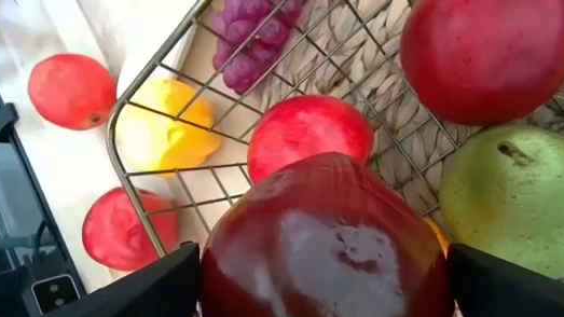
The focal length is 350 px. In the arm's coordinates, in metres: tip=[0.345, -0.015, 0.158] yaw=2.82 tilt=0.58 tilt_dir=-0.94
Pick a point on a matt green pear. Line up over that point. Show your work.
Matt green pear: pixel (532, 200)
Going straight down, the gripper lands at: (330, 256)
Offset right in the picture ~ 0.060 m
Offset up in the picture ~ 0.017 m
Picture right, in the arm's axes = (cos(yaw), sin(yaw)) = (cos(2.82), sin(2.82)) = (-0.949, 0.316)
Picture up, in the arm's axes = (-sin(yaw), cos(yaw)) = (-0.316, -0.949)
Move = offset right * picture right + offset up * picture up = 0.060 * (-0.949, 0.316) + 0.017 * (-0.316, -0.949) = (-0.062, 0.003) m
Goal = tip + move = (0.345, -0.015) + (-0.062, 0.003) = (0.283, -0.012) m
Length of the move = sqrt((-0.062)**2 + 0.003**2) = 0.062 m
Lined up already (within 0.02 m)? 0.062 >= 0.02, so no
